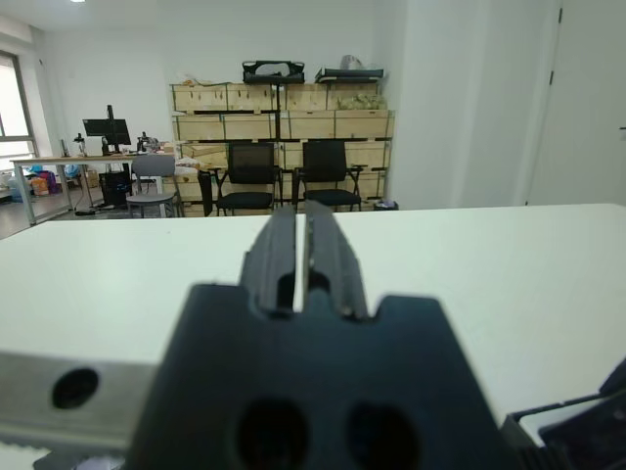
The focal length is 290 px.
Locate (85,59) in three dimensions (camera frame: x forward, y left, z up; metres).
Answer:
(3.747, 2.824, 2.353)

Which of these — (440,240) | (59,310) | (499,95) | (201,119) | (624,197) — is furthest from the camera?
(201,119)

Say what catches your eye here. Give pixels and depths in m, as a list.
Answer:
- monitor (106,127): 3.211 m

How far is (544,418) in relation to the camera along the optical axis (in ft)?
0.48

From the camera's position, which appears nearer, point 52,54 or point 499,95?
point 499,95

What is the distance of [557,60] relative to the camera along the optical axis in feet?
6.52

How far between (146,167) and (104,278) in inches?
102.09

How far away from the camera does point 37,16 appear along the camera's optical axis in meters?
3.55

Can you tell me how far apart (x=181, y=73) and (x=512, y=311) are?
3.93 metres

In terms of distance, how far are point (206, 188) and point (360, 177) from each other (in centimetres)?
158.0

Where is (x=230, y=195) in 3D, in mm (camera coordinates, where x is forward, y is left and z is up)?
(2764, 655, 397)

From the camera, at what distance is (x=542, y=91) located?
2169 mm

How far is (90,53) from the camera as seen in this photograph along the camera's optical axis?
3.72 m

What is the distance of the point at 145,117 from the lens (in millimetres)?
3919

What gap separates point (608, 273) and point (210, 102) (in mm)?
3338

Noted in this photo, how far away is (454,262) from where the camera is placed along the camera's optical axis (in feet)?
1.40

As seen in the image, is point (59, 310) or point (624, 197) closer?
point (59, 310)

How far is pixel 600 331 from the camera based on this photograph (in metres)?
0.26
